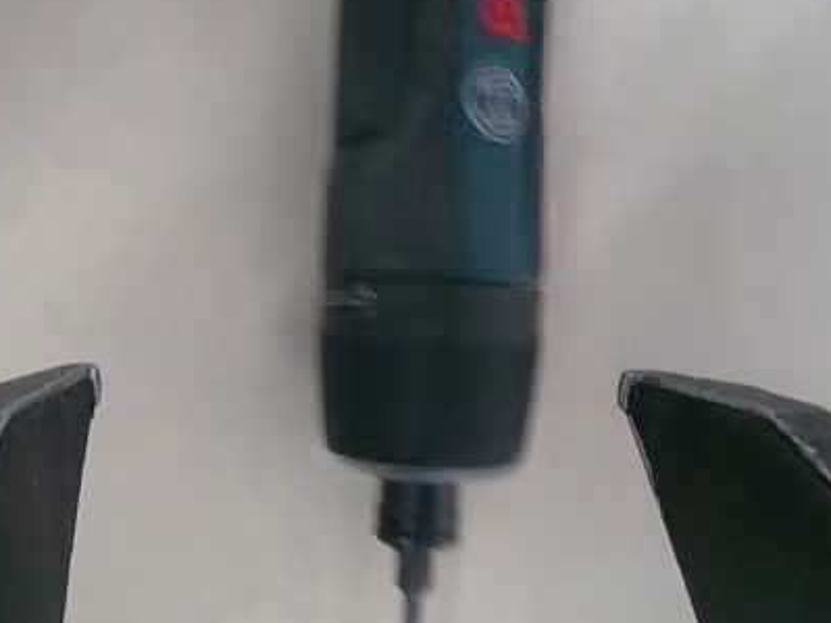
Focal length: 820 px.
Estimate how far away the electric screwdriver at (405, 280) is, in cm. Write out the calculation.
Actual size ≈ 3.7 cm
Endpoints: (325, 277), (537, 285)
Apparent size = √((537 - 325)² + (285 - 277)²) = 212 px
Depth = focal length · actual size / apparent size = 820 · 3.7 / 212 = 14.3 cm
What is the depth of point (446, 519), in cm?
14.3
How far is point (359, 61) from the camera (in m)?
0.138
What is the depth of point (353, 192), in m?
0.139
